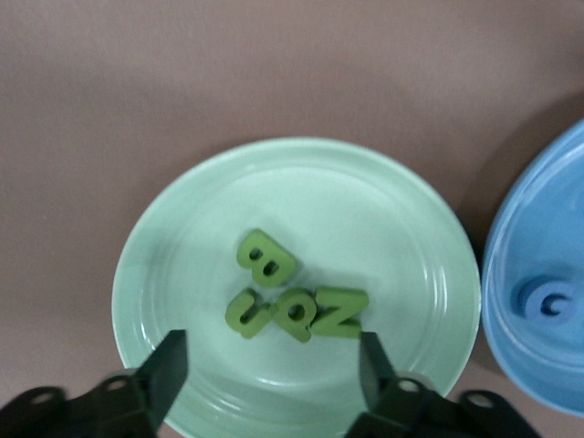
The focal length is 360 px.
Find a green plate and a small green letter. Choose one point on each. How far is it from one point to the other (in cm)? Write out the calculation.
Green plate: pixel (363, 225), depth: about 19.9 cm
Small green letter: pixel (260, 255), depth: about 19.6 cm
Offset across the image: about 6.0 cm
Depth offset = 19.9 - 19.6 = 0.3 cm
Total distance = sqrt(offset across the image^2 + depth offset^2) = sqrt(6.0^2 + 0.3^2) = 6.0 cm
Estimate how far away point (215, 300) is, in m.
0.209
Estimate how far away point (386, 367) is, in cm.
12.3
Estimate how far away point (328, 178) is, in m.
0.188
